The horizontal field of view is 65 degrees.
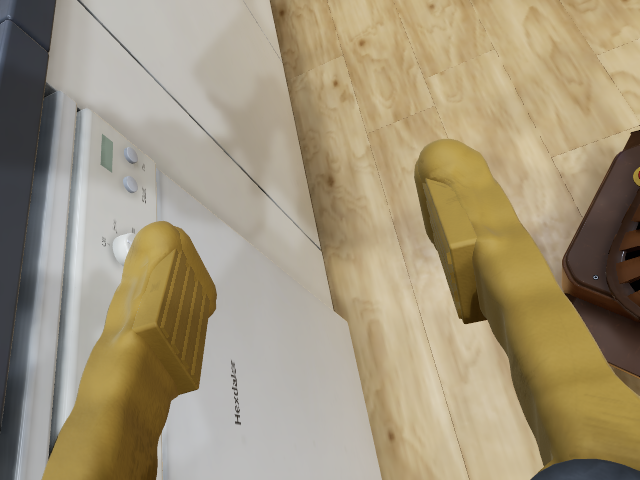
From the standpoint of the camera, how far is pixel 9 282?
0.307 metres

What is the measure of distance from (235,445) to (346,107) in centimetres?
111.7

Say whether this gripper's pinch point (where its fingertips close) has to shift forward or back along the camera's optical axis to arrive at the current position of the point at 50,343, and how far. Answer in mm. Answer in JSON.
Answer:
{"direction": "forward", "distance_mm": 196}

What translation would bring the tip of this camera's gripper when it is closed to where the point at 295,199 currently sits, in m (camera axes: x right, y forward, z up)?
(-0.047, 0.904, 0.081)

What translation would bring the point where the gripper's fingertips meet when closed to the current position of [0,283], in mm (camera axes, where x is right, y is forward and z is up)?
(-187, 165, -28)

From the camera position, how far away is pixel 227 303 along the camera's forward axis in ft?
1.898

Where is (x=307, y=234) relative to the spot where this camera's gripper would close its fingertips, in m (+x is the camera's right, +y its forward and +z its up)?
(-0.023, 0.898, 0.009)

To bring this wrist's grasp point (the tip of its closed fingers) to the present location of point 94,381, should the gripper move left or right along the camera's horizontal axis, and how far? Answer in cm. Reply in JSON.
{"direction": "left", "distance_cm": 4.0}

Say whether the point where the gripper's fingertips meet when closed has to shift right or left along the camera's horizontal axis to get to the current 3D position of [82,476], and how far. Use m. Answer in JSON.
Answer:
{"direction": "left", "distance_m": 0.034}

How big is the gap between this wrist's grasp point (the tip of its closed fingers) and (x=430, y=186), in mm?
36

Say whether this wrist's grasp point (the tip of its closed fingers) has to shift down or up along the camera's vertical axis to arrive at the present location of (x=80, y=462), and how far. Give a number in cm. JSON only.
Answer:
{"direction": "down", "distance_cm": 3.8}

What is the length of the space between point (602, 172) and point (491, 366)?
48.4 cm

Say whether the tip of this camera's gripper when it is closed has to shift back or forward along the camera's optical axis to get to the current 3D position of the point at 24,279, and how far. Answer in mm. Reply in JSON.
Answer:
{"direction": "forward", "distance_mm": 212}

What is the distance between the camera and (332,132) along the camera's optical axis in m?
1.417

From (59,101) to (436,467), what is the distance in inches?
35.39

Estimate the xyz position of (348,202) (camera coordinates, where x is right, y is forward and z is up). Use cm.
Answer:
(7.4, 130.1, 9.7)

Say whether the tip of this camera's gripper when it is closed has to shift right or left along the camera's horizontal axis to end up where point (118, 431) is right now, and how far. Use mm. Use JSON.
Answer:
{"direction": "left", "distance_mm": 32}

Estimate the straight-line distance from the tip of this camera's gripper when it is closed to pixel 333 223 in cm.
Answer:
115.8

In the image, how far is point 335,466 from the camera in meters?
0.716

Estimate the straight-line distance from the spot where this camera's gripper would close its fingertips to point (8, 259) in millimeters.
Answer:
259
